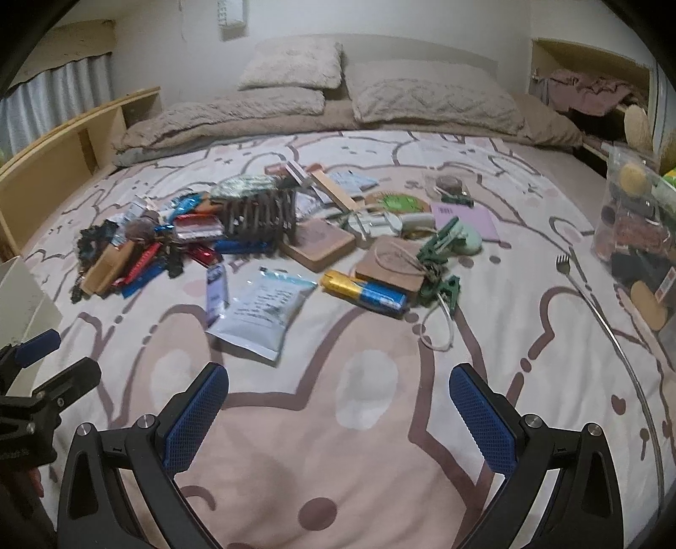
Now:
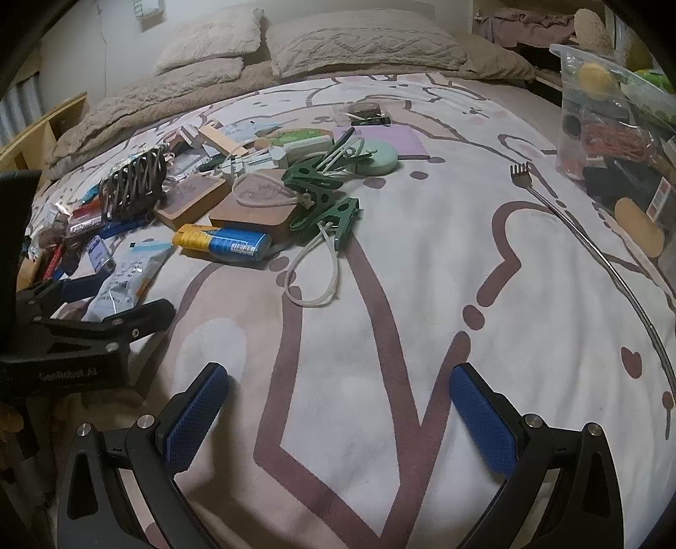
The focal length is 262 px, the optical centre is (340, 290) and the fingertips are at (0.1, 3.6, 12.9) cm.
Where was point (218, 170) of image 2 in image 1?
[343, 223]
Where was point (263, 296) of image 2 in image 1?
[404, 339]
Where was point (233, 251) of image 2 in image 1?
[382, 304]
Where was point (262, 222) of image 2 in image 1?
[402, 286]
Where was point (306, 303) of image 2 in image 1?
[436, 348]
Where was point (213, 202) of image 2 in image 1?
[343, 252]
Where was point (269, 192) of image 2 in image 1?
[402, 261]
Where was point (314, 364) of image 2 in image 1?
[443, 386]
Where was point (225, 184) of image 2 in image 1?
[354, 240]
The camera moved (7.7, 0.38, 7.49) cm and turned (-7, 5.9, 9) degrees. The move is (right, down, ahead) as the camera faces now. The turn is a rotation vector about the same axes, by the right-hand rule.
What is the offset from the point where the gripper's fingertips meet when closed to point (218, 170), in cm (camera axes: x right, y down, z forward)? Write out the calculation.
Same point in image 1: (343, 223)
Lens distortion: too large to triangulate
Estimated depth ≈ 22.1 cm
Right of the camera ≈ -12.2 cm
Down from the camera ≈ -12.1 cm
Offset = (right, down, depth) - fingertips = (-12.2, -12.1, 22.1) - (0.1, 3.6, 12.9) = (-12.3, -15.7, 9.2) cm
Between the fingers? no
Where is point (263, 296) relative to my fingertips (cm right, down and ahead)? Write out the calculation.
Same point in image 1: (404, 339)
Lens distortion: small
Corrected for the turn = (404, 339) rotated by (7, -5.9, -9) degrees = (380, 298)
Parallax in x = 380 - 263 = 117 px
Pixels from centre = 380 - 340 = 40 px
Depth = (focal length × move right - pixels from centre × move ahead) / parallax = (262 × 7.7 - 40 × 7.49) / 117 = (2017.4 - 299.6) / 117 = 1717.8 / 117 = 14.7 cm
Right of the camera ≈ -4.5 cm
Down from the camera ≈ 0.3 cm
Offset = (right, down, depth) - fingertips = (-4.5, 0.3, 14.7) - (0.1, 3.6, 12.9) = (-4.6, -3.3, 1.8) cm
Between the fingers? no
